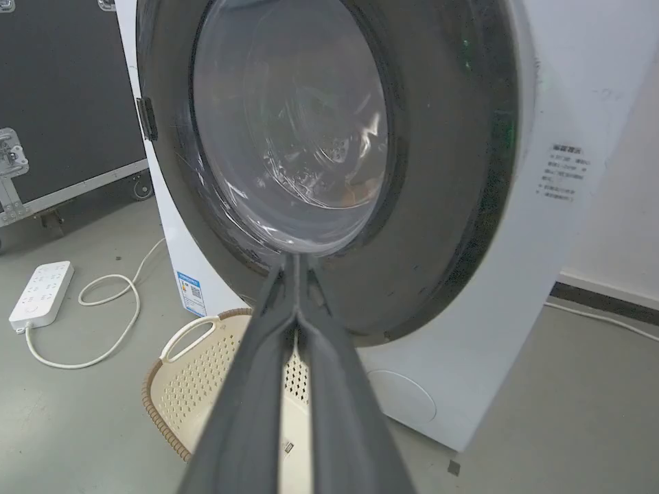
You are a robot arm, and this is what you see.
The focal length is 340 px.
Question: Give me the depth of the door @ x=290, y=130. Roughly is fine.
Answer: around 44 centimeters

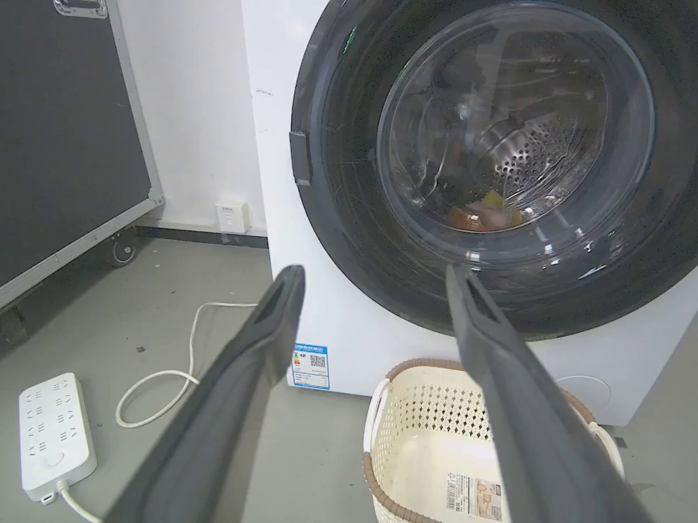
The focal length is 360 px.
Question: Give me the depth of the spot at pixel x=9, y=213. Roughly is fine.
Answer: around 76 centimeters

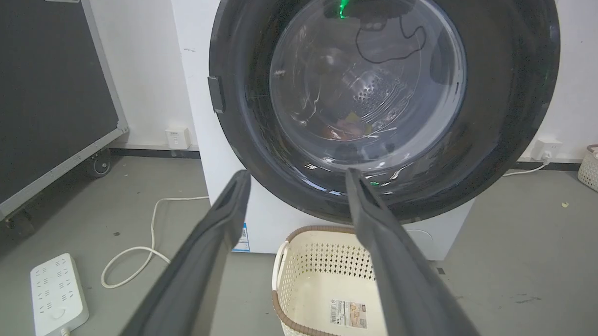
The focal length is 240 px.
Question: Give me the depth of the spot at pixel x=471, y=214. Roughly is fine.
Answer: around 84 centimeters

